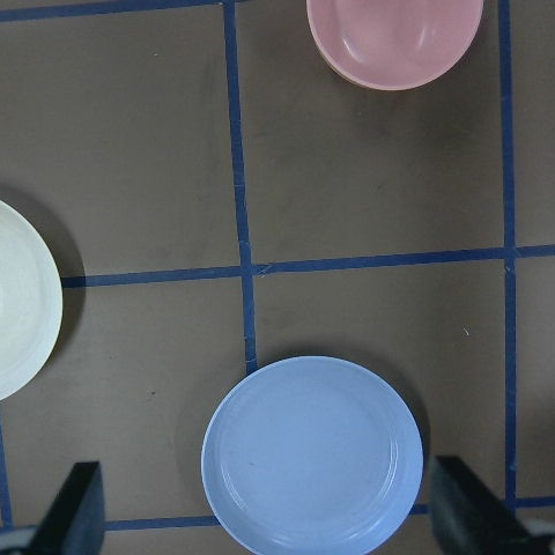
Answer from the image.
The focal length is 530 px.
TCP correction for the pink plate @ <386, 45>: 13 cm right, 23 cm up.
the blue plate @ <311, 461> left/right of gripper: Right.
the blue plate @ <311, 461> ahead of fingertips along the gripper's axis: 34 cm.
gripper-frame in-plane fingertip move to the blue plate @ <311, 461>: 7 cm right, 15 cm down.
